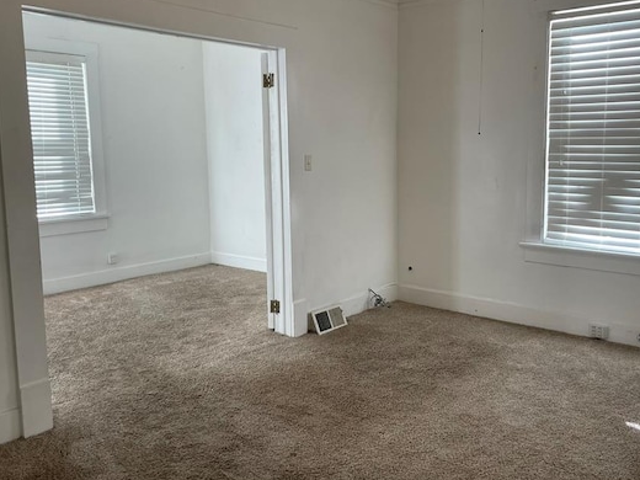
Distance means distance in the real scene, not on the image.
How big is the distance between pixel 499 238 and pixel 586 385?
1.46 m

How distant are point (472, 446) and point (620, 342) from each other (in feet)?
6.22

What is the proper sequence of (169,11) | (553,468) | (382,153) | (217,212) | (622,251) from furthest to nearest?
(217,212) > (382,153) > (622,251) > (169,11) > (553,468)

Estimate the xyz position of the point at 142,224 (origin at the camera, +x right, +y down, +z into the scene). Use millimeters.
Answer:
(-1985, -175, 6428)

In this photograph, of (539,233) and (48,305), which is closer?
(539,233)

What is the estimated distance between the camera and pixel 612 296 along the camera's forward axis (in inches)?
157

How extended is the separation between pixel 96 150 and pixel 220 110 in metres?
1.52

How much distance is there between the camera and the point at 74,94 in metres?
5.77

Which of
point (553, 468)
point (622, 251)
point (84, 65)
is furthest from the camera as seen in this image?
point (84, 65)

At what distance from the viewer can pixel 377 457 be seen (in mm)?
2642

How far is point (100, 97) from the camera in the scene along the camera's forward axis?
5.94m

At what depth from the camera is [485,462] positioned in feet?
8.47

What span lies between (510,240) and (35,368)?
11.0 ft

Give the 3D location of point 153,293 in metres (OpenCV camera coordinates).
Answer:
(-1.62, 0.52, 5.63)

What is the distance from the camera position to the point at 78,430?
2958 mm

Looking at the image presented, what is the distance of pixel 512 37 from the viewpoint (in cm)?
422

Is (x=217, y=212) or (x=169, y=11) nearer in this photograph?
(x=169, y=11)

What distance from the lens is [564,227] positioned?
4.19 metres

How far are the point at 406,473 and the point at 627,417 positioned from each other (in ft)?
4.25

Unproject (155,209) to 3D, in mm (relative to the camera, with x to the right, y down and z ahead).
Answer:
(-1865, -345, 6529)

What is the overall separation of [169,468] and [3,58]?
2012 millimetres

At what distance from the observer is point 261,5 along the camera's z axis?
3.79 meters

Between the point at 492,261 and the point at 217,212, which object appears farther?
the point at 217,212
